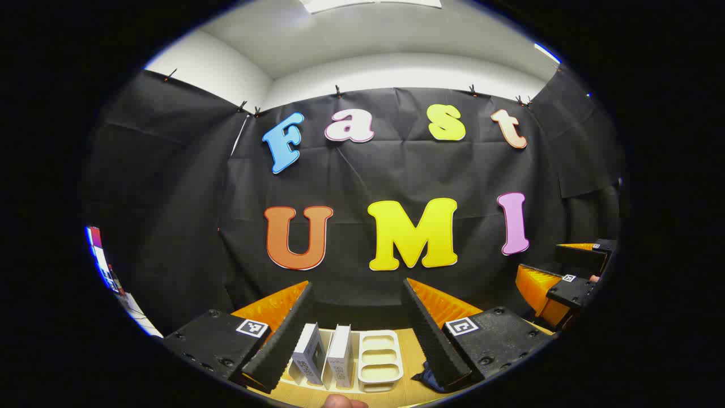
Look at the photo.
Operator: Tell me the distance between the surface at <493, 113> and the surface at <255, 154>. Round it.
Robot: 132 cm
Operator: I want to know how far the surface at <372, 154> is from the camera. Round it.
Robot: 72 cm
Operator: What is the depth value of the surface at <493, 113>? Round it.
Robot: 69 cm
